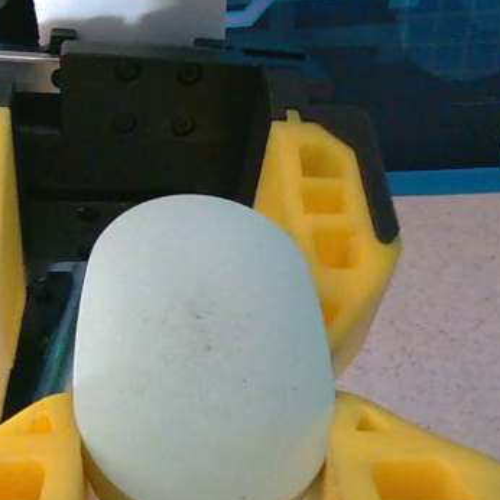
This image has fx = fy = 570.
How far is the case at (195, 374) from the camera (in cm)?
8.3
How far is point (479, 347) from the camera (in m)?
0.498
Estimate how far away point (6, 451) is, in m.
0.072
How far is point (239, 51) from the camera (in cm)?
15.6
